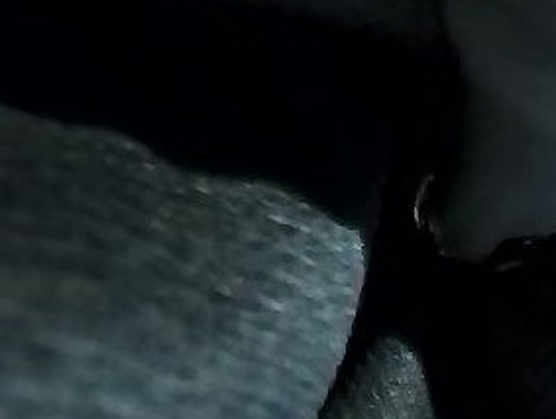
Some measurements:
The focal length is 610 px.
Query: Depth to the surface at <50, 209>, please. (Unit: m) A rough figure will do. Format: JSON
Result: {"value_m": 0.07}
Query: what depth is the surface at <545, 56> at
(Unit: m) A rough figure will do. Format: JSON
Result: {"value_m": 0.06}
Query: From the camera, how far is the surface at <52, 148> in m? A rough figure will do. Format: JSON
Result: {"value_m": 0.07}
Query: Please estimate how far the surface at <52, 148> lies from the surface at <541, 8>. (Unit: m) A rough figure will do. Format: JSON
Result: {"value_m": 0.06}
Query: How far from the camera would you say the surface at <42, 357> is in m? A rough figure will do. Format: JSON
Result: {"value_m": 0.06}
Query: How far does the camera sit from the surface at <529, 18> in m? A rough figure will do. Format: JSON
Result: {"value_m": 0.06}
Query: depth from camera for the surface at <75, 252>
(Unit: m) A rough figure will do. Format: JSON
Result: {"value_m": 0.07}
